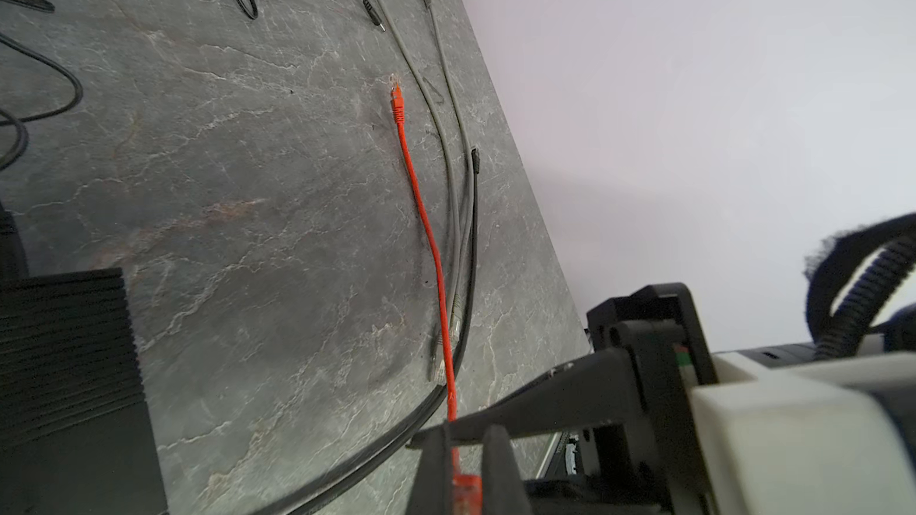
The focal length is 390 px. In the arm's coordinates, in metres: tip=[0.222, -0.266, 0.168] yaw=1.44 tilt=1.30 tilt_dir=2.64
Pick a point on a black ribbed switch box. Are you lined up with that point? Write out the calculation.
Black ribbed switch box: pixel (28, 500)
Going straight down, the gripper lands at: (168, 501)
Offset right in the picture ≈ -0.049 m
Offset up in the picture ≈ -0.003 m
Picture right, in the arm's axes = (cos(yaw), sin(yaw)) = (cos(1.44), sin(1.44)) = (0.130, 0.991)
Picture up, in the arm's axes = (-sin(yaw), cos(yaw)) = (-0.991, 0.130)
Move = offset right × picture right + offset up × picture up = -0.049 × (0.130, 0.991) + (-0.003) × (-0.991, 0.130) = (-0.003, -0.049) m
New position = tip + move = (0.222, -0.266) + (-0.003, -0.049) = (0.219, -0.315) m
Length of the move = √((-0.003)² + (-0.049)²) = 0.049 m
Lined up (within 0.02 m)? 0.049 ≥ 0.02, so no
